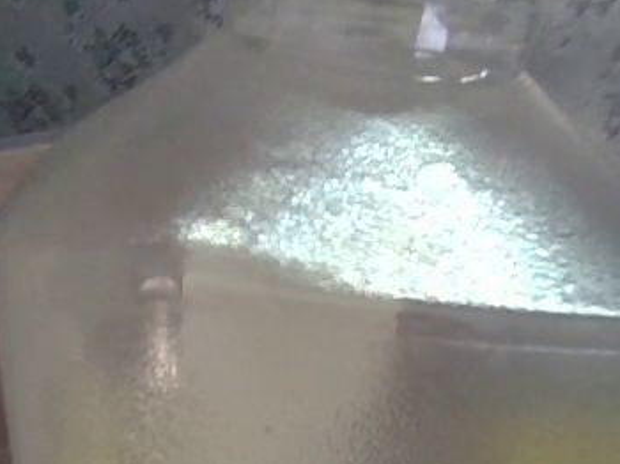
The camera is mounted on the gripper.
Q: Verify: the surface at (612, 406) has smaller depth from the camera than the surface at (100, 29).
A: yep
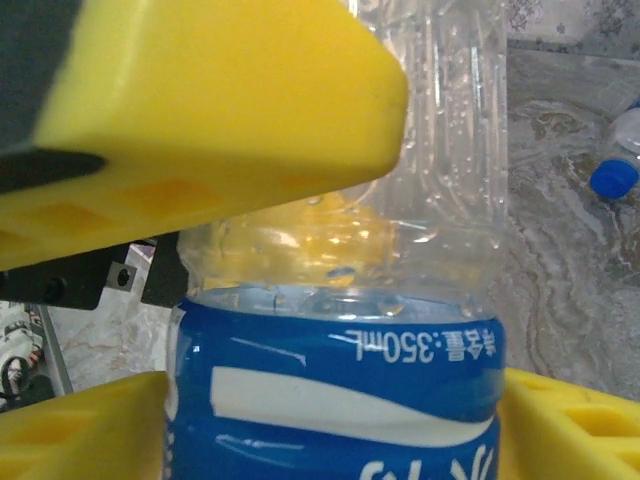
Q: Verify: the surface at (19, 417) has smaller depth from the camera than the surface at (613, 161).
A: yep
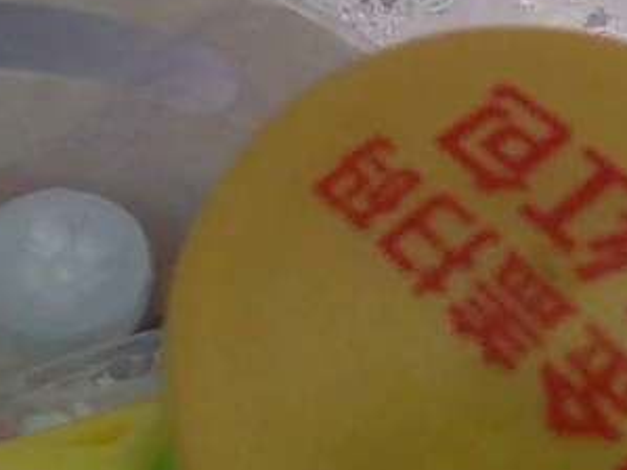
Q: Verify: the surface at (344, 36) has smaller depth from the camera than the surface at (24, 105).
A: yep
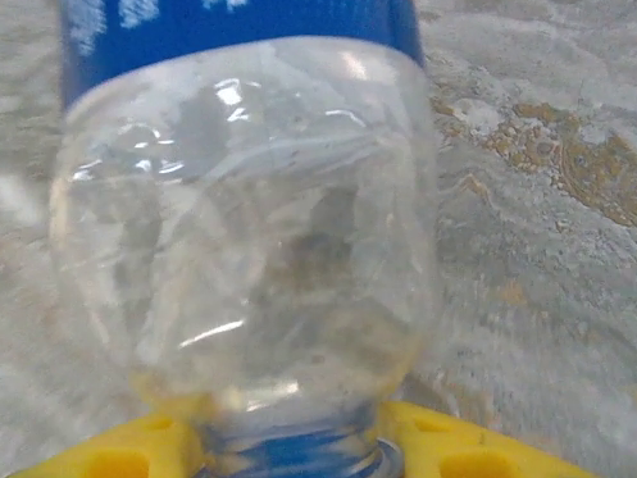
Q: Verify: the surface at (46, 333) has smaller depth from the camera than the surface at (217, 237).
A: nope
